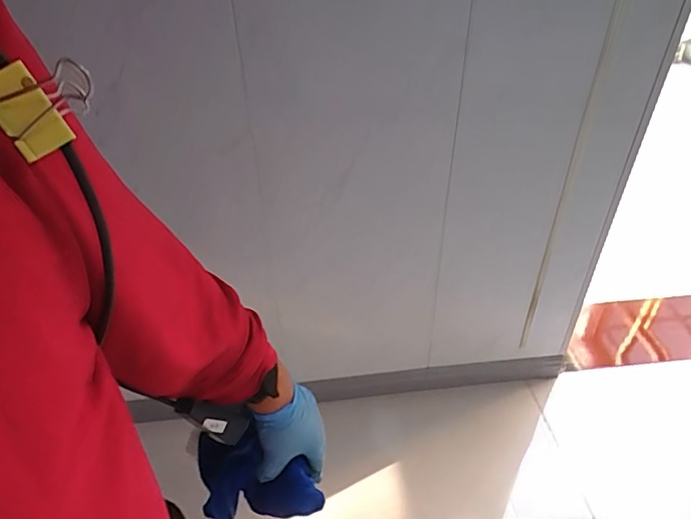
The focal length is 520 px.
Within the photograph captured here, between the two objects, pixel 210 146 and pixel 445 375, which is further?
pixel 445 375

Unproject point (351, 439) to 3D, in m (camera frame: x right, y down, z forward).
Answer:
(0.018, 0.491, 1.403)

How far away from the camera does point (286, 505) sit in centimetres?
59.4

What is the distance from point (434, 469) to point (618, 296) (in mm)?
816

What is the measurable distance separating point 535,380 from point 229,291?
120.2cm

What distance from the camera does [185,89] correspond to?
1.095 metres

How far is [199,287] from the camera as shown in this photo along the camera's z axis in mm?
400

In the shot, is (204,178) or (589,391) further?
(589,391)

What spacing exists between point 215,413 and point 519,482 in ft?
3.932

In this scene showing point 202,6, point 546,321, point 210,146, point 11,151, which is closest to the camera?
point 11,151

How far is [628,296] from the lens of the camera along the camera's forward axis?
5.223ft

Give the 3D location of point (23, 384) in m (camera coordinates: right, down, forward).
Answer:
(-0.121, 0.047, 0.194)

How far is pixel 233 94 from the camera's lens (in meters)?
1.017

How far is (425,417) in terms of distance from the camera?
1.420 meters

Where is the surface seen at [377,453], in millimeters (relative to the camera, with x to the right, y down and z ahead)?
(85, 523, 1387)

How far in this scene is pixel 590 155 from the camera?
3.309 ft

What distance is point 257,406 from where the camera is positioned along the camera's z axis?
0.512 meters

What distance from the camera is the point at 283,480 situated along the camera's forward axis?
0.581 metres

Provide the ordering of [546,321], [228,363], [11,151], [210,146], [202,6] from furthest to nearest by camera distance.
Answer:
1. [546,321]
2. [210,146]
3. [202,6]
4. [228,363]
5. [11,151]

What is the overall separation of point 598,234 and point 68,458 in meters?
1.172

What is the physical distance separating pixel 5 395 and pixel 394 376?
1271 mm

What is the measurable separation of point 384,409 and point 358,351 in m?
0.188
